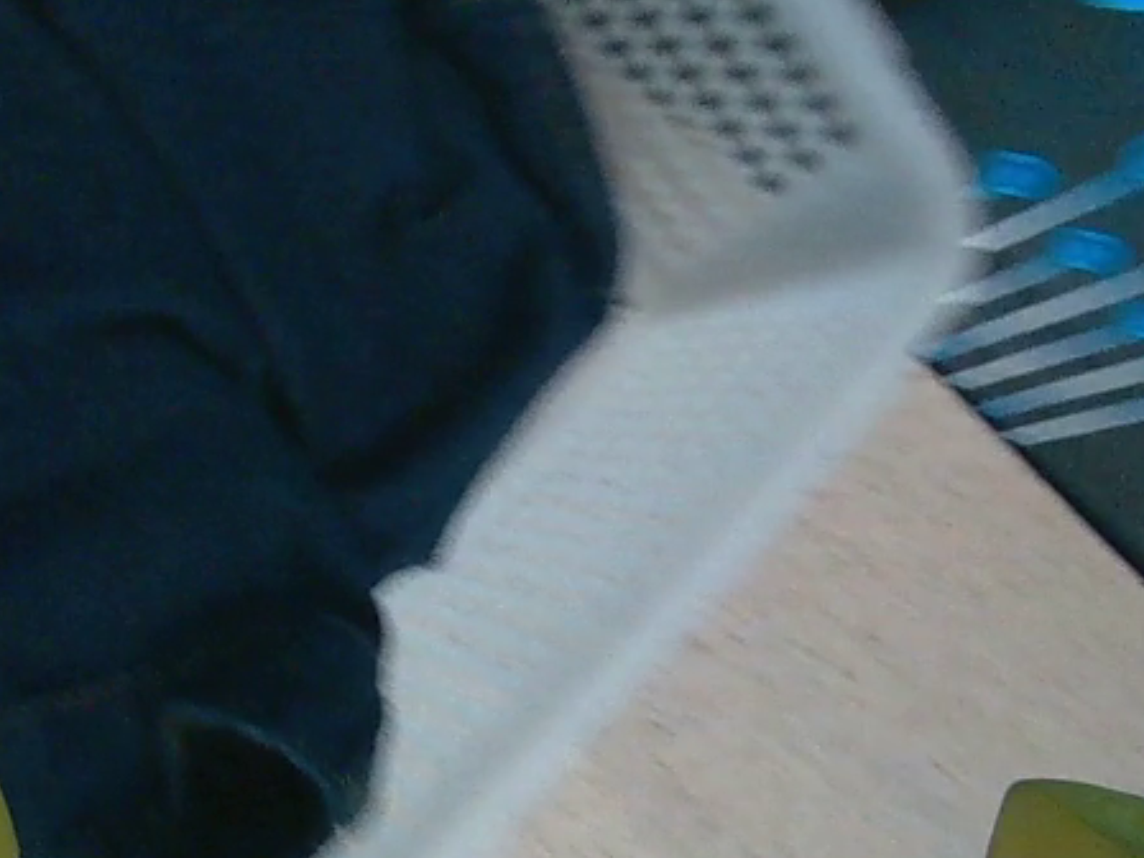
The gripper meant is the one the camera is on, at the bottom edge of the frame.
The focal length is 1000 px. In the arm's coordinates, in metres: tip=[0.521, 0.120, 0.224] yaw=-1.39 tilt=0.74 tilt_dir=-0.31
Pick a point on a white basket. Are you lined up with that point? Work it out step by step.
White basket: pixel (688, 238)
Where the gripper would land if lowered straight down: (266, 720)
Offset right in the image ≈ 0.139 m
Offset up in the image ≈ 0.144 m
Image right, in the arm's axes = (cos(yaw), sin(yaw)) = (cos(-1.39), sin(-1.39)) = (0.180, -0.984)
Image up, in the arm's axes = (-sin(yaw), cos(yaw)) = (0.984, 0.180)
Move = offset right × image right + offset up × image up = 0.139 × (0.180, -0.984) + 0.144 × (0.984, 0.180) = (0.167, -0.111) m
New position = tip + move = (0.521, 0.120) + (0.167, -0.111) = (0.688, 0.009) m
Distance to move = √(0.167² + (-0.111)²) = 0.201 m
Lined up (within 0.02 m)? 0.201 ≥ 0.02, so no
